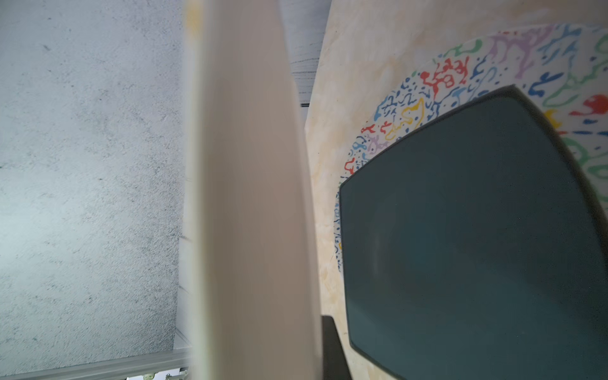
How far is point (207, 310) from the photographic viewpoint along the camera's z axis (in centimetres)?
8.2

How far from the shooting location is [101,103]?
0.604 meters

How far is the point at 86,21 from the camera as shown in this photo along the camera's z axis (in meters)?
0.563

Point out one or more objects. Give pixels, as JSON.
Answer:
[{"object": "dark teal square plate", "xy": [477, 230]}, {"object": "speckled round plate", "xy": [460, 66]}]

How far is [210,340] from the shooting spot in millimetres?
78
